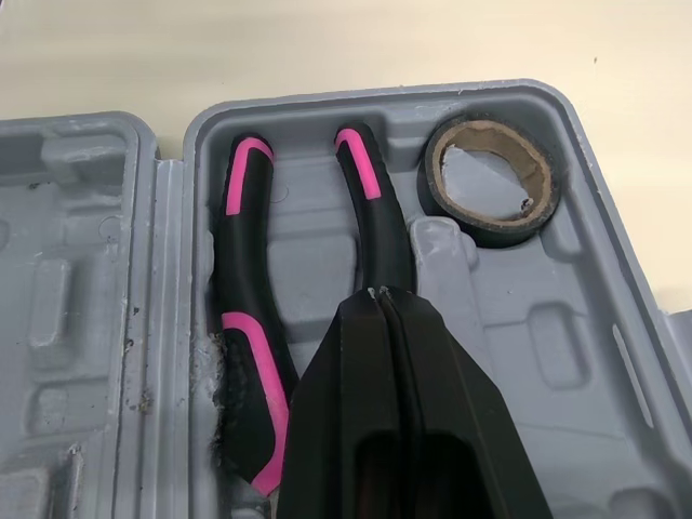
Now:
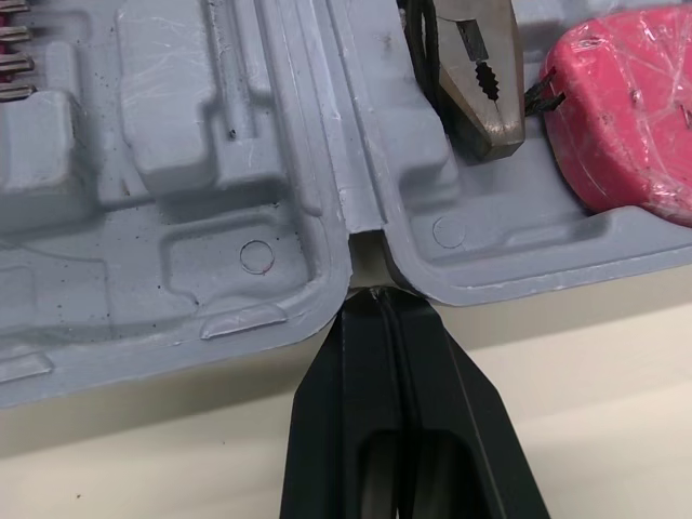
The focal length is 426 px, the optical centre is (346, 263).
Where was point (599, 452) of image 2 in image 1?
out of view
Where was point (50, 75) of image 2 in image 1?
out of view
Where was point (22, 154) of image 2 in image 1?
out of view
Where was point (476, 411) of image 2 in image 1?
on the gripper
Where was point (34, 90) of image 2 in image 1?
out of view
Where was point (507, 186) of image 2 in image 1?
out of view
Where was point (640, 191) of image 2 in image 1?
out of view
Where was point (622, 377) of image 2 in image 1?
out of view
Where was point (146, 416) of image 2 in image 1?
out of view
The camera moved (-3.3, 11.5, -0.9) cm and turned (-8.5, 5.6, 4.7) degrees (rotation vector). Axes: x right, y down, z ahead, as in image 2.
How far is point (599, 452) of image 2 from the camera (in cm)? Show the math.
In image 1: out of view, so can't triangulate
Depth by eye ≈ 9.7 cm
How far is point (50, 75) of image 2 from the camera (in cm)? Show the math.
In image 1: out of view, so can't triangulate
Depth by eye ≈ 9.5 cm
